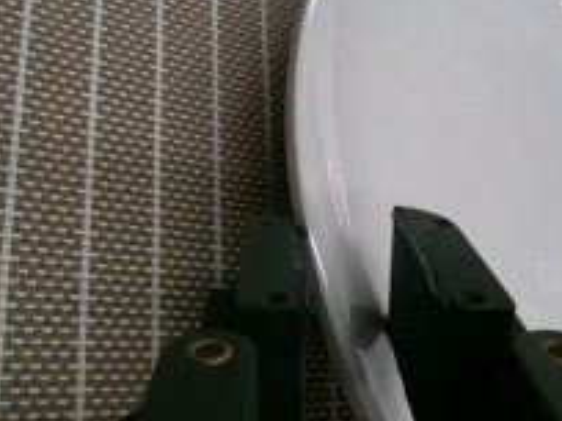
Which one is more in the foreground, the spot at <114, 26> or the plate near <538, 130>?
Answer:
the spot at <114, 26>
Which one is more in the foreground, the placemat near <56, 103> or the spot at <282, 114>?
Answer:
the placemat near <56, 103>
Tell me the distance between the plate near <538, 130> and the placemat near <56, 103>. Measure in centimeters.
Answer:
roughly 14.4 centimeters
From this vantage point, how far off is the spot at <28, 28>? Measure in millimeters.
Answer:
roughly 111 millimeters
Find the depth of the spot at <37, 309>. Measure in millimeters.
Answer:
roughly 98 millimeters
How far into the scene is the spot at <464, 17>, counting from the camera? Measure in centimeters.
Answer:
roughly 17.8 centimeters
